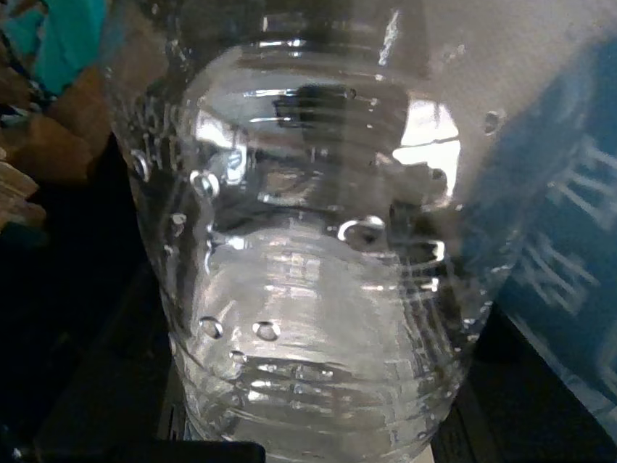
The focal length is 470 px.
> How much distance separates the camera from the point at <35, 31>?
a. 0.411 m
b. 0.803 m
a
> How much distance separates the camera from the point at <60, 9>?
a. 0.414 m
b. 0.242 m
a
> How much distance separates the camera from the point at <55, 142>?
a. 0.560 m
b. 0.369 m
b
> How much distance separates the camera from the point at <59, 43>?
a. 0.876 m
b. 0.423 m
b
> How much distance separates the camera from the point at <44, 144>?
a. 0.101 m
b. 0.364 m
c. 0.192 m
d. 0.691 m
b
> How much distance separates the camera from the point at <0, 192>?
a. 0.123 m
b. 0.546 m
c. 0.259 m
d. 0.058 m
c
